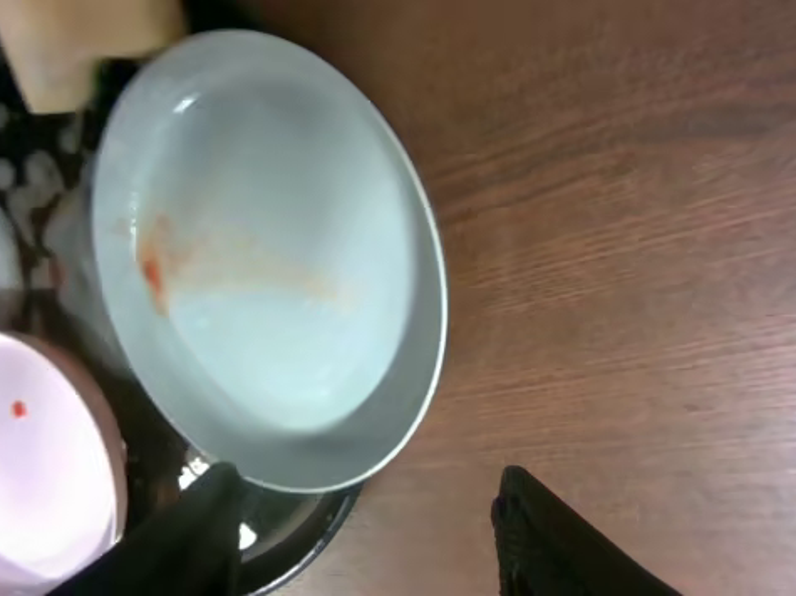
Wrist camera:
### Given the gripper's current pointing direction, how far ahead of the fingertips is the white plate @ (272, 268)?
about 0.163 metres

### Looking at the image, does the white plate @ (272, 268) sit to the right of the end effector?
no

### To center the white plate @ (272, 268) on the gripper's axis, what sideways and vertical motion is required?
left 0.044 metres; down 0.023 metres

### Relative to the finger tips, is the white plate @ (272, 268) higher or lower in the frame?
higher

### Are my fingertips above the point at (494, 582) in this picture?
yes

